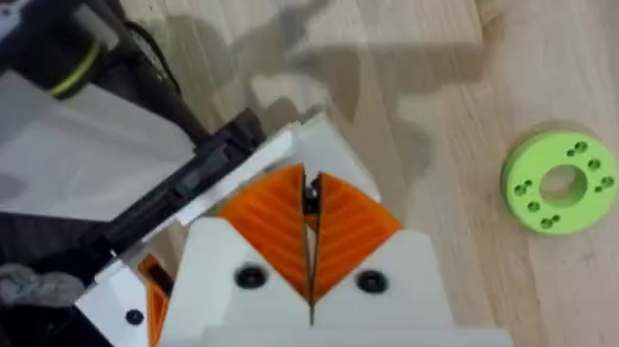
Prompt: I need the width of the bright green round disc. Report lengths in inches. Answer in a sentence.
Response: My estimate is 3.6 in.

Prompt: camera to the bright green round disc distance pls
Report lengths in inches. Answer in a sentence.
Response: The camera is 14.6 in from the bright green round disc.

